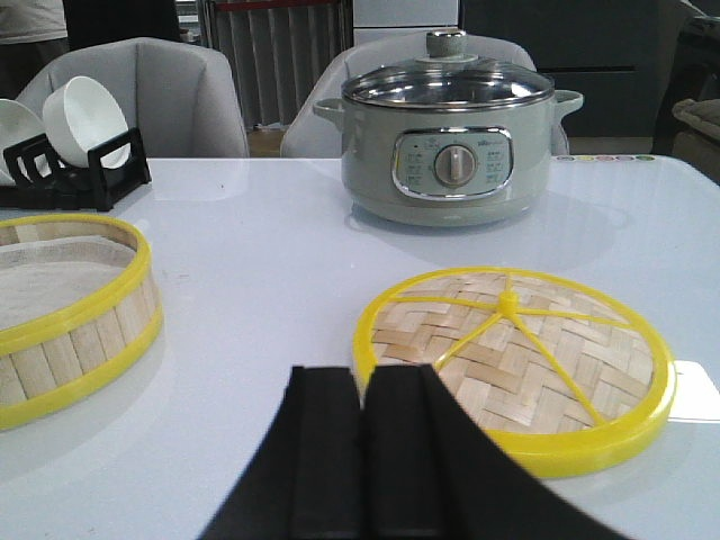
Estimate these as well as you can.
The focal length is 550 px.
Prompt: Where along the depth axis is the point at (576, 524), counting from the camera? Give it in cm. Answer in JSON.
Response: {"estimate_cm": 6.7}

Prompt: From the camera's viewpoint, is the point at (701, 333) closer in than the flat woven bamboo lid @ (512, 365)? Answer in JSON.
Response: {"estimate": false}

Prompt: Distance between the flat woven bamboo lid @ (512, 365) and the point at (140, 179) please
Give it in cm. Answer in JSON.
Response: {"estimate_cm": 61.7}

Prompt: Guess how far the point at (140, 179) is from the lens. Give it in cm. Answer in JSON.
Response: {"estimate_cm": 78.4}

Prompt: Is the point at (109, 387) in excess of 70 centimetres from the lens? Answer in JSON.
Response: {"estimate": false}

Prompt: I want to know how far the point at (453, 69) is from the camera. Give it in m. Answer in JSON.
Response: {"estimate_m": 0.604}

